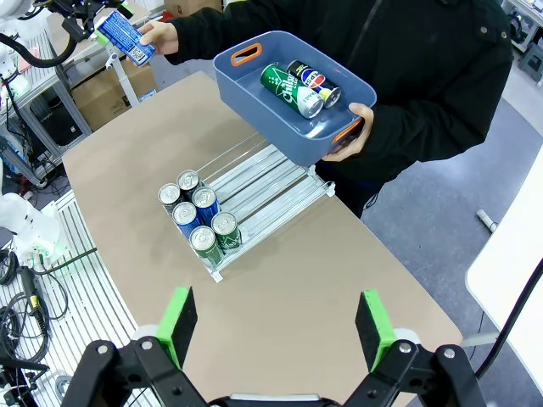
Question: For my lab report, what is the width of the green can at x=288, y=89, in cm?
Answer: 4.8 centimetres

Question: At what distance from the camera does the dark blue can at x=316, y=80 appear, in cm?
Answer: 55.9 centimetres

